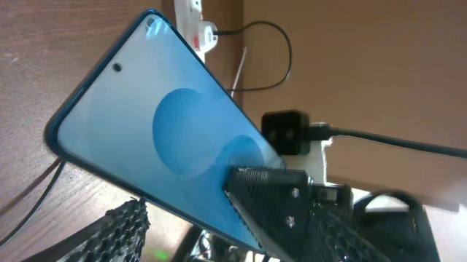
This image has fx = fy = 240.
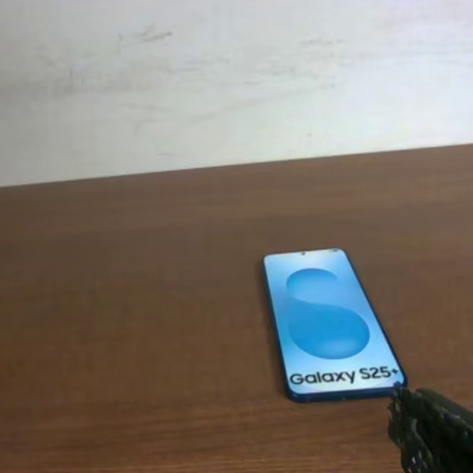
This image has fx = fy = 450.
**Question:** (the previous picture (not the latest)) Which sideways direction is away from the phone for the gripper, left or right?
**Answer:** right

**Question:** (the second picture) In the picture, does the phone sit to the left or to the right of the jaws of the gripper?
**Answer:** right

